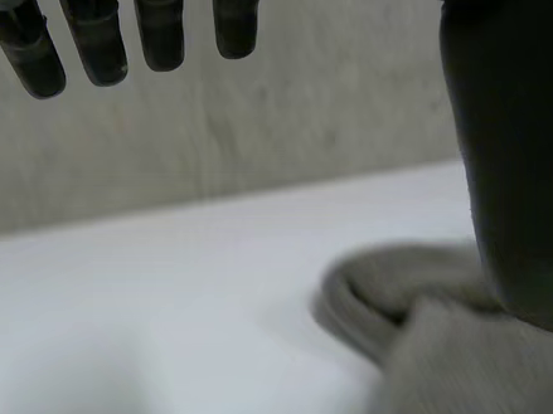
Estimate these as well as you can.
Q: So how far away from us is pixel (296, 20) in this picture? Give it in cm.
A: Approximately 72.1 centimetres.
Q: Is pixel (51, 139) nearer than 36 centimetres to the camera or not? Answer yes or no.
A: no
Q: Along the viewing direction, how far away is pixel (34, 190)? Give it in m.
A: It's 0.646 metres away.
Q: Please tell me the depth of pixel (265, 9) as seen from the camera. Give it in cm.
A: That's 69.8 centimetres.
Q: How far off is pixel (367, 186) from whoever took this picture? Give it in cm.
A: Looks like 79.0 centimetres.
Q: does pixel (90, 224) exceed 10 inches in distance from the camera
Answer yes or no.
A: yes
